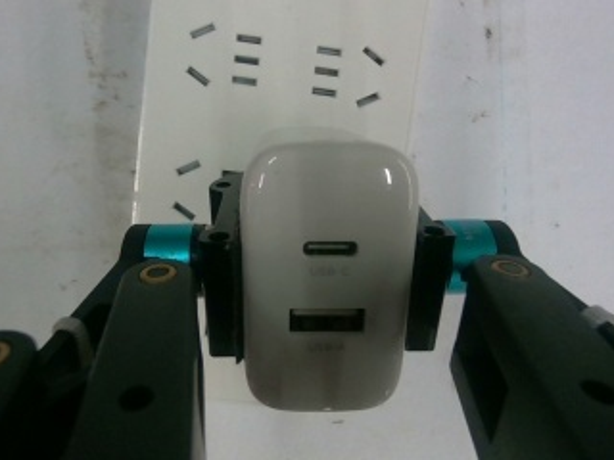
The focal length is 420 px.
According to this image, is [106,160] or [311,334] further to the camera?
[106,160]

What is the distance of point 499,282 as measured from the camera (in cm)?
7.4

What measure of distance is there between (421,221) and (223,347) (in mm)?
53

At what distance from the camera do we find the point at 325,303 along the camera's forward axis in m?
0.09

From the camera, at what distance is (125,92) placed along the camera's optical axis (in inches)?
5.94

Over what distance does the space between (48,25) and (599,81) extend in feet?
0.71

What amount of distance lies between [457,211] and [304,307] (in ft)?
0.35

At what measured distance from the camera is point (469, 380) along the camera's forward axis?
0.08 meters

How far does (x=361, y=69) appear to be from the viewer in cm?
13.3

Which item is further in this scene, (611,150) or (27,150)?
(611,150)

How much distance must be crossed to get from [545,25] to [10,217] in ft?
0.73

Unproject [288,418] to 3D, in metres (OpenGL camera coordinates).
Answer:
(-0.008, -0.079, -0.174)

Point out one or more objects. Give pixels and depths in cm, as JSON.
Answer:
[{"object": "power strip", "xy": [283, 79], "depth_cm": 13.0}, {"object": "white charger", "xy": [327, 288], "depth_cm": 8.7}]

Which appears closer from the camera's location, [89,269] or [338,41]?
[338,41]

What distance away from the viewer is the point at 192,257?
0.288 ft

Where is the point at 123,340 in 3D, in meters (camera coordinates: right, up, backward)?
(-0.026, -0.016, -0.058)

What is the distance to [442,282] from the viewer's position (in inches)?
3.59

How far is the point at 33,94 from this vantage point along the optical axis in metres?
0.15
